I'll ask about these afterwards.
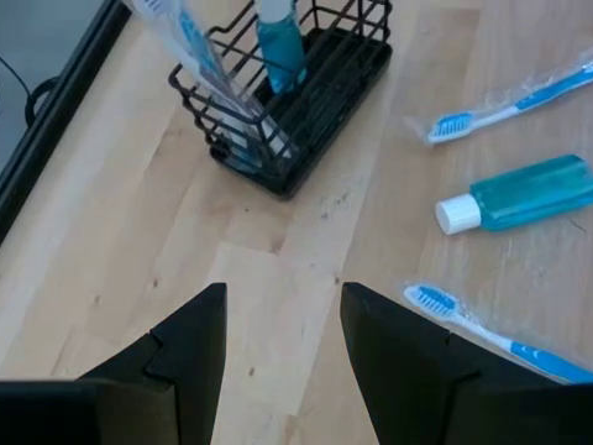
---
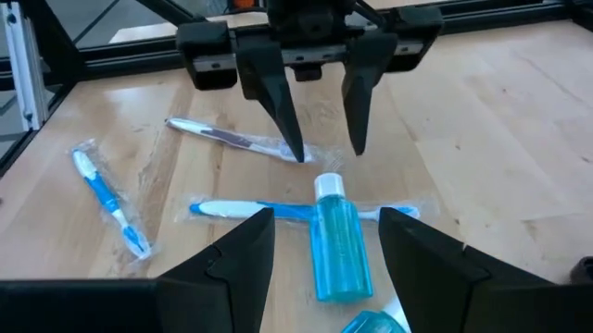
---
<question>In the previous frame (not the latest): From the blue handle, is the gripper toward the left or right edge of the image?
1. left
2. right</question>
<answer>1</answer>
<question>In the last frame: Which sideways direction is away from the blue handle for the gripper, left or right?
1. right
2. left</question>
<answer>1</answer>
